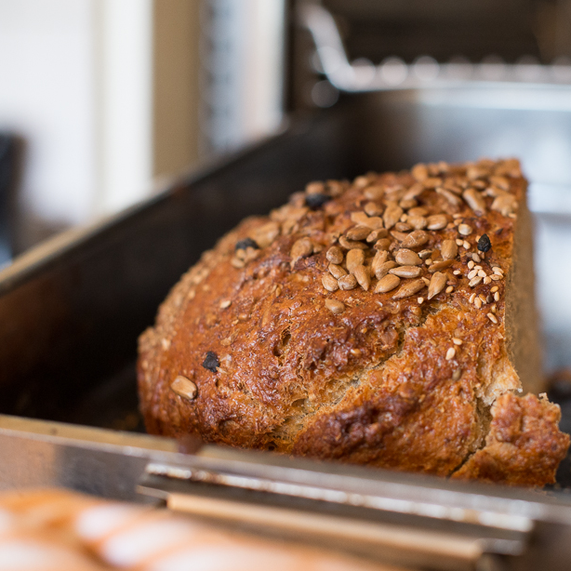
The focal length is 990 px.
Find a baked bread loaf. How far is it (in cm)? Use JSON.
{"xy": [368, 331], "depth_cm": 33.0}
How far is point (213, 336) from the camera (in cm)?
34.7
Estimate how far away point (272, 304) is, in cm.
34.2
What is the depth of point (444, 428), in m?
0.327
